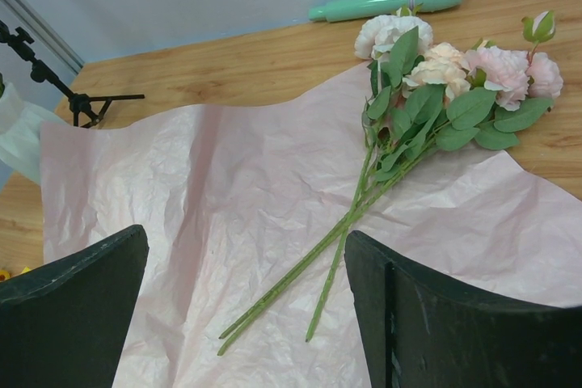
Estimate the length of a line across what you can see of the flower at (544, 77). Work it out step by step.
Real size ≈ 4.4 cm
Edges: (544, 53), (544, 97)
Apparent size = 97 - 53 = 44 px
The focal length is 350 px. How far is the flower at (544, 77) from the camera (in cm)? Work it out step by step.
Distance = focal length × real size / apparent size = 350 × 4.4 / 44 = 35.0 cm
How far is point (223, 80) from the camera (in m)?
0.629
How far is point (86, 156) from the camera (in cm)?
41.7
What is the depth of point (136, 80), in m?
0.745
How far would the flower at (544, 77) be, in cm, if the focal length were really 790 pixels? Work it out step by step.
Distance = focal length × real size / apparent size = 790 × 4.4 / 44 = 79.0 cm
